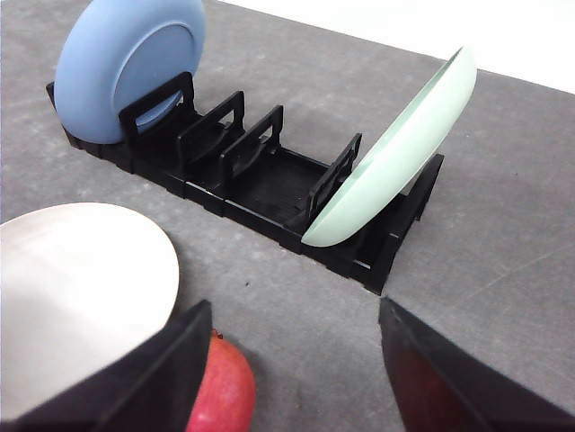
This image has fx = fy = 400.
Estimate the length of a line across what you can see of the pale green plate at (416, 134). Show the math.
Actual size: about 16.1 cm
Edge pixels: (321, 246), (474, 65)
Size in pixels = sqrt((474 - 321)^2 + (246 - 65)^2) = 237 px
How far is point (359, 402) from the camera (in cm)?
29.8
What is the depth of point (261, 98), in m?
0.575
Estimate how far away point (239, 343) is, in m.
0.325
